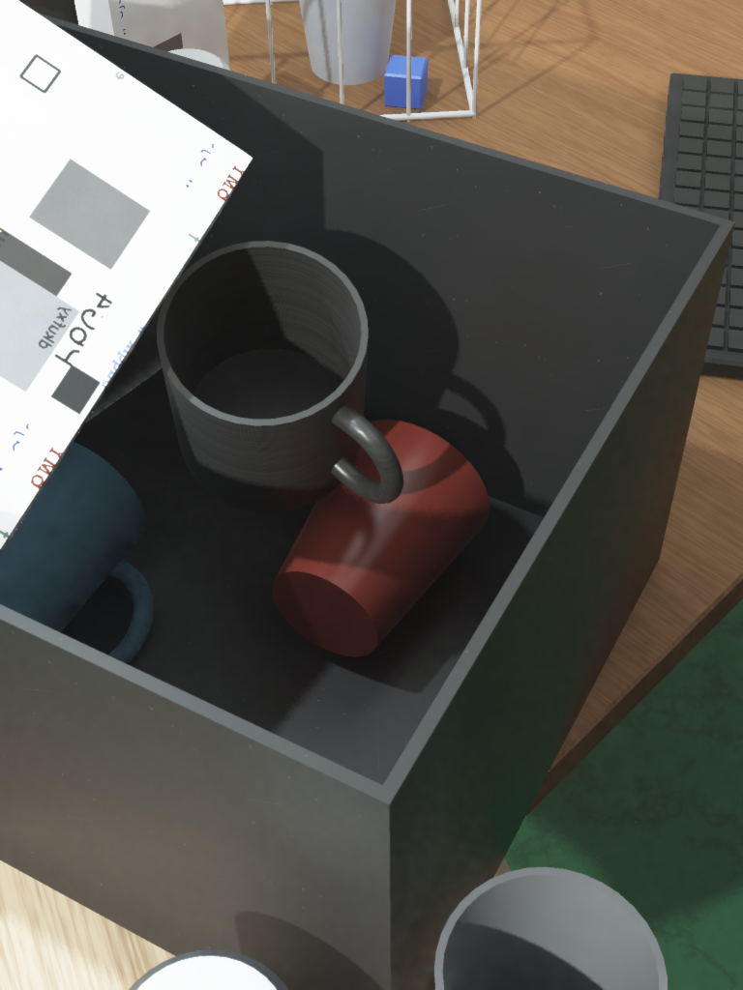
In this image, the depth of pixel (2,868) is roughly 63cm.
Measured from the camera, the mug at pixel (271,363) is 70cm away.
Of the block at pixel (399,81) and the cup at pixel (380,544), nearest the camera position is the cup.
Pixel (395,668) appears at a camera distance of 69cm.
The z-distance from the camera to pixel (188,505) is 77cm.
